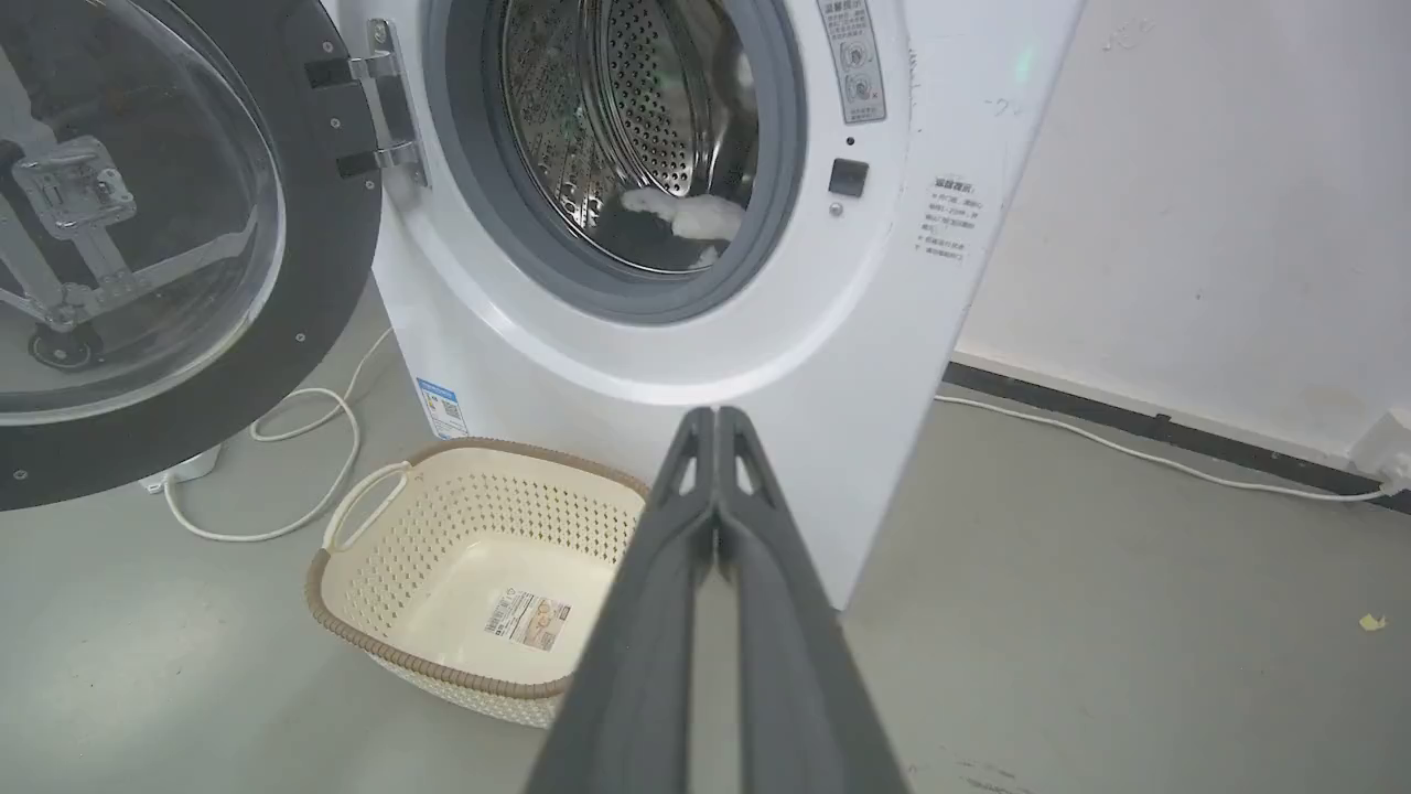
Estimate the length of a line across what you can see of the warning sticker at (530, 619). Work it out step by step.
Actual span ≈ 8.1 cm
Opposite edges: (495, 608), (561, 629)
Span in the image = √((561 - 495)² + (629 - 608)²) = 69 px
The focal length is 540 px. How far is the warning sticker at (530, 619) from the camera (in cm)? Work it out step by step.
Depth = focal length × actual span / span in the image = 540 × 8.1 / 69 = 63.4 cm
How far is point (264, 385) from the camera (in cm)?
46.9
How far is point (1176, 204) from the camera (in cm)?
68.4
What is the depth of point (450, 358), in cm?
64.6
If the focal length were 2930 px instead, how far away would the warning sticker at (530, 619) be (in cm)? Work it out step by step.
Depth = focal length × actual span / span in the image = 2930 × 8.1 / 69 = 344.0 cm
